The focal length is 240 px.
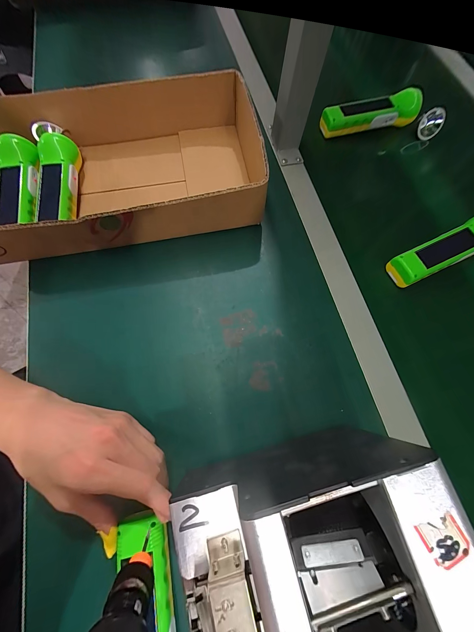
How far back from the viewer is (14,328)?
1086 mm

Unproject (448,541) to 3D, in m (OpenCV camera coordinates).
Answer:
(0.112, 0.120, 0.129)

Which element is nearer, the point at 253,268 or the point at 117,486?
the point at 117,486

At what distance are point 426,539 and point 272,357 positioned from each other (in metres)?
0.193

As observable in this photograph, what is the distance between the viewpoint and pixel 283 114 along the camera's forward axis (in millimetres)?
379

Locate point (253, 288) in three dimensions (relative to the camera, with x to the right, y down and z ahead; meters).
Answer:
(0.022, -0.038, 0.331)

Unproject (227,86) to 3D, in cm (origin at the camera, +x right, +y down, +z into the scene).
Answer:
(-1.5, -35.3, 37.3)

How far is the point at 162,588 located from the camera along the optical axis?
20.6 cm

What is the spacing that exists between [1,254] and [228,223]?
301 millimetres

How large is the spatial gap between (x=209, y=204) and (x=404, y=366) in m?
0.470

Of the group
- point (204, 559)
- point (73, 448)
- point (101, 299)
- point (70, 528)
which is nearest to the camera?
point (204, 559)

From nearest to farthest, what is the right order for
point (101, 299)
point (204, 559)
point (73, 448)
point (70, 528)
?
point (204, 559)
point (73, 448)
point (70, 528)
point (101, 299)

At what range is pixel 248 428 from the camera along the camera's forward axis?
0.274 m

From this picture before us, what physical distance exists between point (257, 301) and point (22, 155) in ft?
1.305

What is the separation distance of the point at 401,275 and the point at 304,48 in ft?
1.002

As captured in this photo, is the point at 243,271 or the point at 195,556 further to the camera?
the point at 243,271

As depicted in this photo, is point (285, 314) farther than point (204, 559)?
Yes

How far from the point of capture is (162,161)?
406 mm

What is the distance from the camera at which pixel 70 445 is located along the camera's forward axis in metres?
0.206

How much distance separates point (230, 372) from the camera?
29.7cm

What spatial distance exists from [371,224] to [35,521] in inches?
37.30

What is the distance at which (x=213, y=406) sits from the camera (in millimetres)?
285

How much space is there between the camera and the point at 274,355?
301 mm
